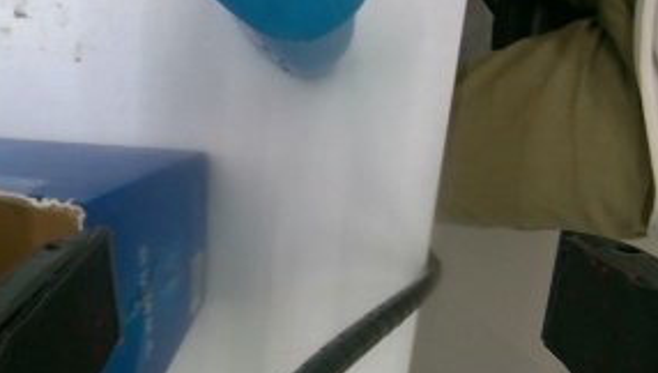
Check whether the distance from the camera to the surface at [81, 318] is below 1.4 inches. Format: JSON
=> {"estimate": false}
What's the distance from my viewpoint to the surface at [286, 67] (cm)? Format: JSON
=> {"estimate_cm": 28.2}
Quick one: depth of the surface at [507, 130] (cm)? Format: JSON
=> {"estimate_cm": 43.0}
